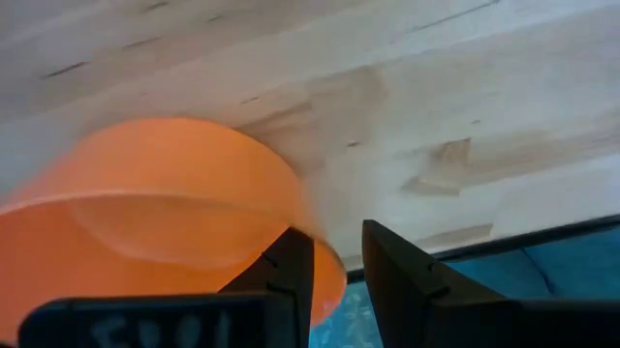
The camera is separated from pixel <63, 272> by 12.3 centimetres.
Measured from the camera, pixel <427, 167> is 14.1 centimetres away.
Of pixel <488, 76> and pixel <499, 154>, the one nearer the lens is pixel <488, 76>.
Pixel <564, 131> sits 13.5 centimetres from the camera.
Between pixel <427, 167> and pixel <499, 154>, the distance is 3.3 centimetres.
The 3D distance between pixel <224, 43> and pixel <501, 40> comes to 8.6 centimetres.
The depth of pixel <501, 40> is 9.9 centimetres.
